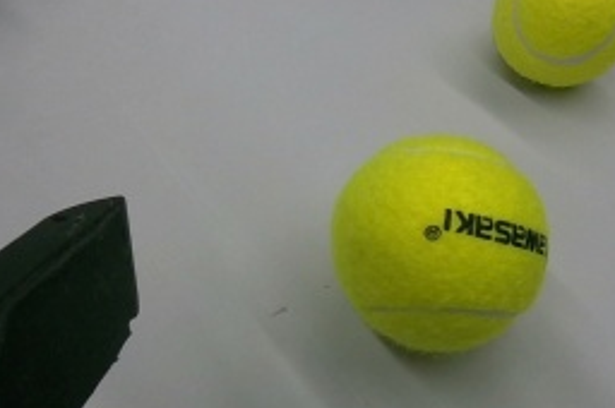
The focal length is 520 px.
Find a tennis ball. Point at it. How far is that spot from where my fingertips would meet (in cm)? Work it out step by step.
Where the fingertips would meet: at (384, 214), depth: about 11.2 cm
Tennis ball: at (440, 226), depth: about 13.6 cm
Forward = object depth - fingertip depth = 13.6 - 11.2 = 2.4 cm
Right of the fingertips: about 1.7 cm
Down from the fingertips: about 0.5 cm
Distance = sqrt(forward^2 + right^2 + down^2) = sqrt(2.4^2 + 1.7^2 + 0.5^2) = 3.0 cm
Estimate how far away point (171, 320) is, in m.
0.177
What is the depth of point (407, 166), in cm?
14.6
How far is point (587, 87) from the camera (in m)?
0.275
